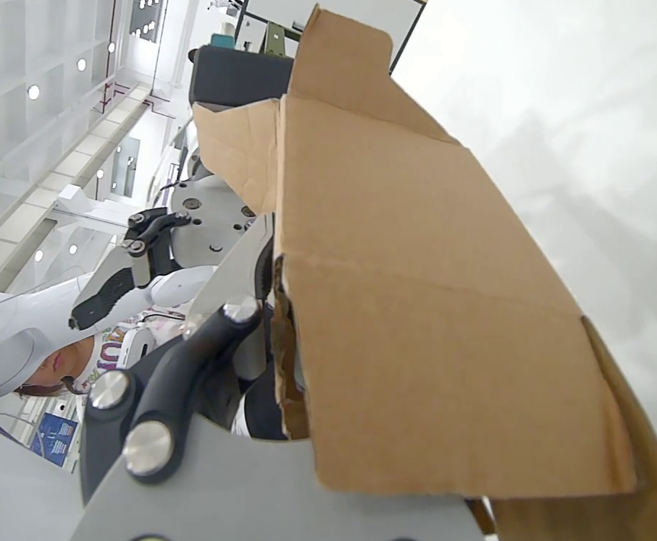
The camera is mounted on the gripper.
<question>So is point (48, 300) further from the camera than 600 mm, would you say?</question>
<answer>No</answer>
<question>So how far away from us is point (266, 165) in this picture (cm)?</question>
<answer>13 cm</answer>
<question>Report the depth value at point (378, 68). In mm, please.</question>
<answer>120 mm</answer>
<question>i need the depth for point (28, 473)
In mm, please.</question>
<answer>358 mm</answer>
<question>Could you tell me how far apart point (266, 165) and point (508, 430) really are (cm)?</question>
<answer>11 cm</answer>
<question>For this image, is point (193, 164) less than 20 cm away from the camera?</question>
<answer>No</answer>
